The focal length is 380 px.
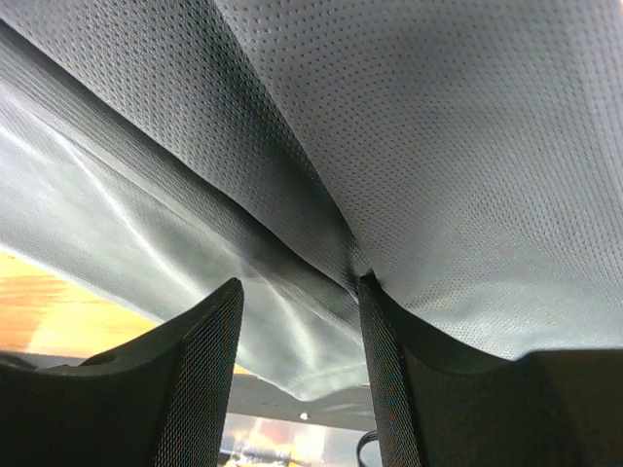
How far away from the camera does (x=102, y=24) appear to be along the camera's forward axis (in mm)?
86

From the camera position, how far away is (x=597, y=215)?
0.10 meters

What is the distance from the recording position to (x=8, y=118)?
0.382 ft

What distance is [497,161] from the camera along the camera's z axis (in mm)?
98

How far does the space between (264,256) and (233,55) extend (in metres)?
0.08

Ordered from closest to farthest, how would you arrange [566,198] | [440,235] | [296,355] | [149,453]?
1. [149,453]
2. [566,198]
3. [440,235]
4. [296,355]

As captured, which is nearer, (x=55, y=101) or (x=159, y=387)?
(x=159, y=387)

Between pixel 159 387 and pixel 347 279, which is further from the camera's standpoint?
pixel 347 279

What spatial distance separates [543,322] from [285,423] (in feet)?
0.98

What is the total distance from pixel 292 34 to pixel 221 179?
0.163 ft

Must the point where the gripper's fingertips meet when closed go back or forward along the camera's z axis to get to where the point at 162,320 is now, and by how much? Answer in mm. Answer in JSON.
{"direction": "forward", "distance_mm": 48}

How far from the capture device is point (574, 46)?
7.1 cm

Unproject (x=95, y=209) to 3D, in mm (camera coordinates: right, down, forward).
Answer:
(-85, -10, 147)

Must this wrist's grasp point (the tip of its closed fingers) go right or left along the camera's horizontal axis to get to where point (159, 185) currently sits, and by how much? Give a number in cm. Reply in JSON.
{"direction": "left", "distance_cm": 4.4}

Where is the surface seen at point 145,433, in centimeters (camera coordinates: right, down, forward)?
(-2.9, 3.5, 6.6)

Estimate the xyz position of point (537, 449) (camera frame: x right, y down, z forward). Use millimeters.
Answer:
(22, 21, 37)

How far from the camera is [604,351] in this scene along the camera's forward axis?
34mm

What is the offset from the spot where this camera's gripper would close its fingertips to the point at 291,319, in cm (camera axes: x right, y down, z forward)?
(-0.5, 2.0, 3.3)

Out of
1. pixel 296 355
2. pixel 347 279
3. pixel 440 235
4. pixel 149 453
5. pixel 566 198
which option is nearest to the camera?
pixel 149 453

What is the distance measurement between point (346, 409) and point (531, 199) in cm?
25.3

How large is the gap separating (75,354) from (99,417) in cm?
34.9

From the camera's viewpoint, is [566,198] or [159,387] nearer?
[159,387]

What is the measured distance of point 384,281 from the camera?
0.475 ft

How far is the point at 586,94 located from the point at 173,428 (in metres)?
0.11

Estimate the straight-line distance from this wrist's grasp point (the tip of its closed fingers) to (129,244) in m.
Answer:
0.07

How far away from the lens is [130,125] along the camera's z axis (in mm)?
107

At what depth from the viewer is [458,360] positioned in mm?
71
